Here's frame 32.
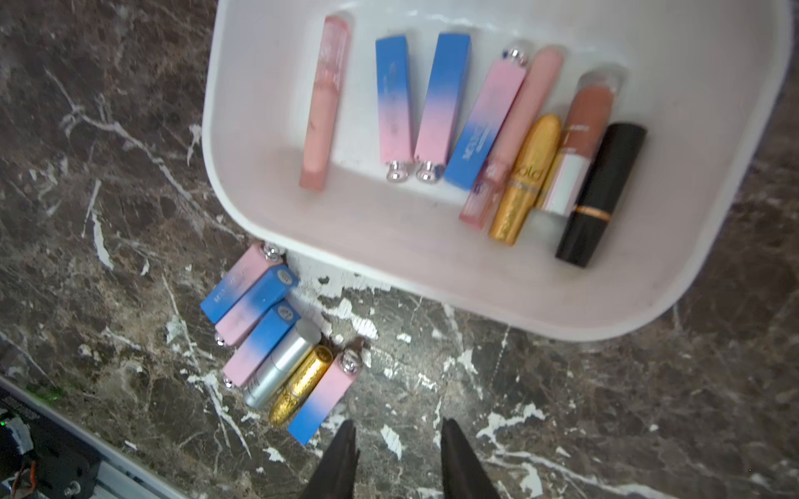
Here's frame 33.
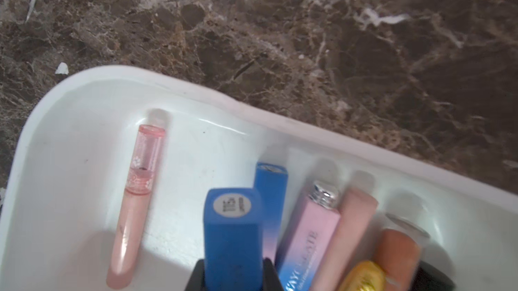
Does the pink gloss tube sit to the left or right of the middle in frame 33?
left

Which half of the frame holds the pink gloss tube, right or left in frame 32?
right

